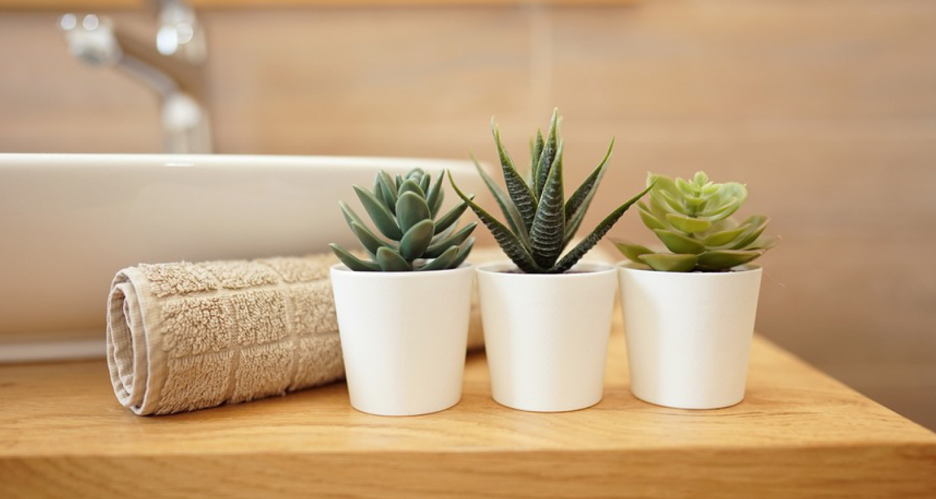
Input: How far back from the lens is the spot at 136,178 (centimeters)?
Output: 34.9 cm
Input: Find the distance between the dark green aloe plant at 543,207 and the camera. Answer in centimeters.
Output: 32.3 cm
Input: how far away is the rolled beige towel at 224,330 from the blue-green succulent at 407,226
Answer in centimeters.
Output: 9.6 cm
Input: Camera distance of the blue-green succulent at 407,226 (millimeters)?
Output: 329 mm
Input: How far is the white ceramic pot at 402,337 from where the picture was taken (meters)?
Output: 0.322 m
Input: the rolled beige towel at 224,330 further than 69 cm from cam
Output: no
